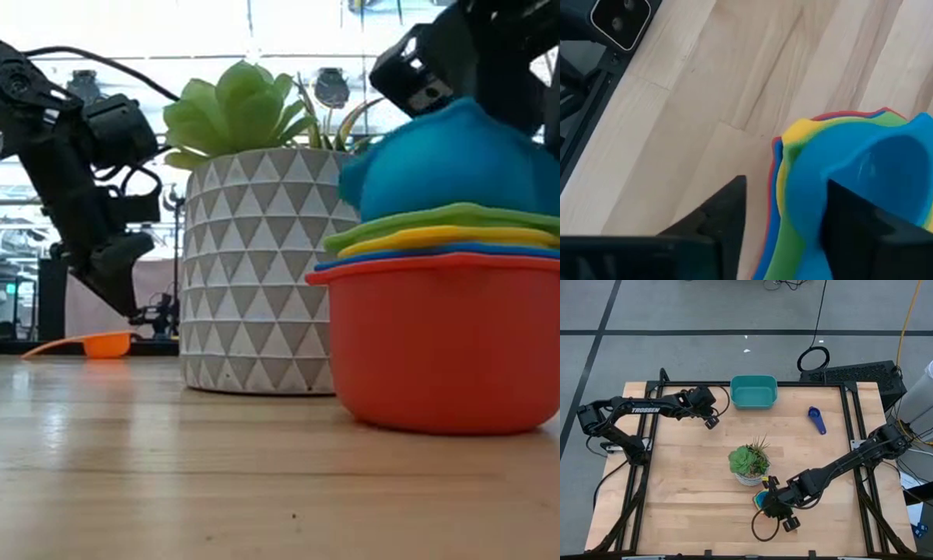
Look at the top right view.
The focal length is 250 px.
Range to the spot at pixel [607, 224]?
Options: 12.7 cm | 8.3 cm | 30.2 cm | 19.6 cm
19.6 cm

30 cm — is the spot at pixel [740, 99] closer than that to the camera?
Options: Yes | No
Yes

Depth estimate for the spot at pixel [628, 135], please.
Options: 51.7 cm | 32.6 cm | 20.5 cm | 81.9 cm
20.5 cm

